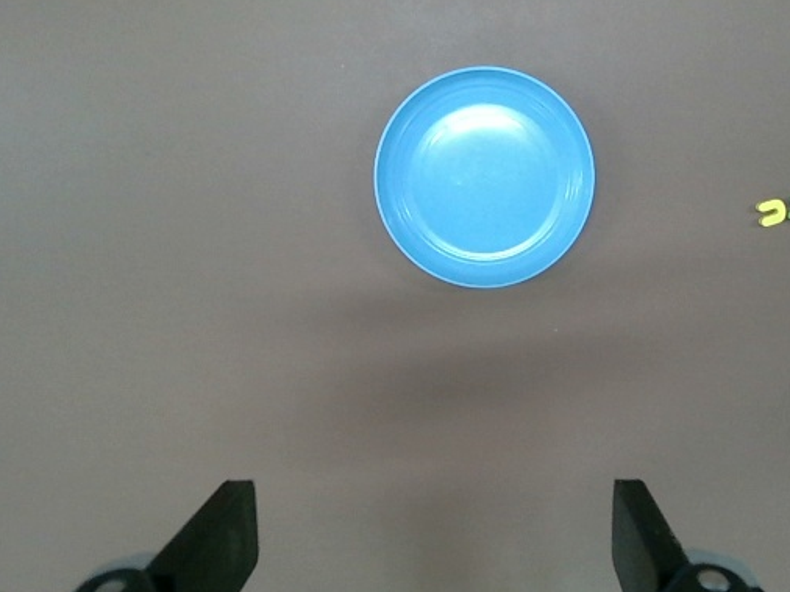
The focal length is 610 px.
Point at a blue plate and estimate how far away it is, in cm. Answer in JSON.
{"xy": [483, 178], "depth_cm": 56.1}
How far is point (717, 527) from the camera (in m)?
0.64
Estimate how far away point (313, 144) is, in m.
0.56
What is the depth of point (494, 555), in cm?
64.4
